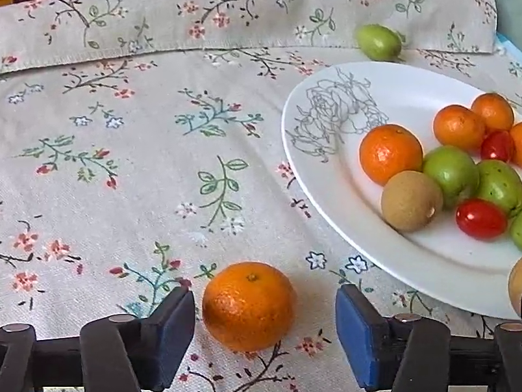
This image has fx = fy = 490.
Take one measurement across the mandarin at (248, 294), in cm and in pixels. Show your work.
Real size ≈ 3.3 cm
Opposite edges: (248, 262), (248, 353)
Apparent size = 353 - 262 = 91 px
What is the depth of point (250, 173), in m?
0.24
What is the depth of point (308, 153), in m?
0.23
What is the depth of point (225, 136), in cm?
25.2
